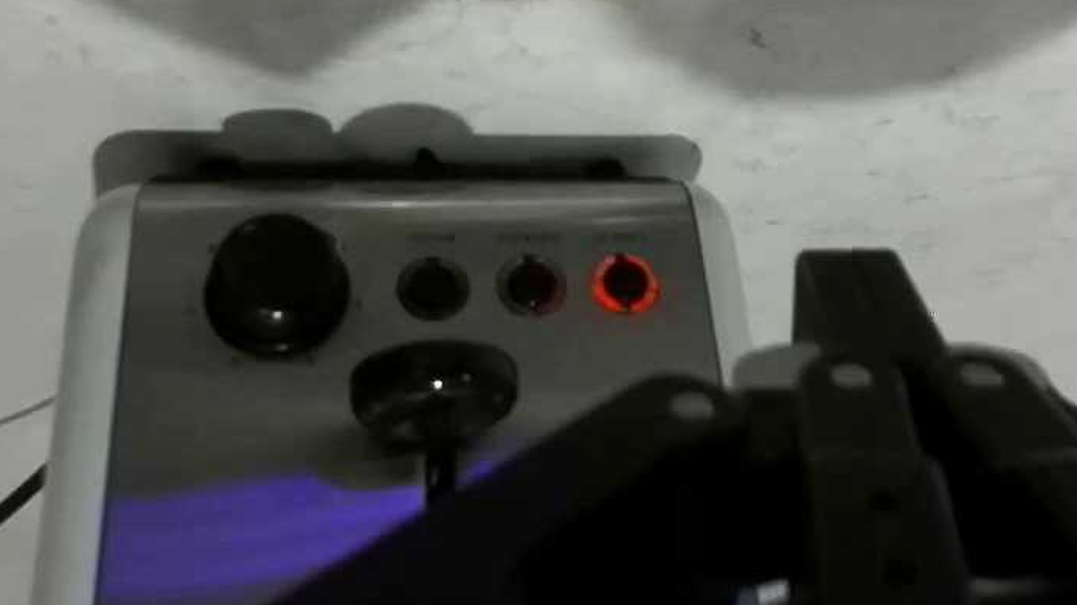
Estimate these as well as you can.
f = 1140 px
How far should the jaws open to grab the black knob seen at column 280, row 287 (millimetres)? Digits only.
29
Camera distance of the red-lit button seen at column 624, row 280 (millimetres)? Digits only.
278
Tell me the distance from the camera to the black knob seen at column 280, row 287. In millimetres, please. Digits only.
238
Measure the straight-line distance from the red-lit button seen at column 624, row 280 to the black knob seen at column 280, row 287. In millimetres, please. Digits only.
82
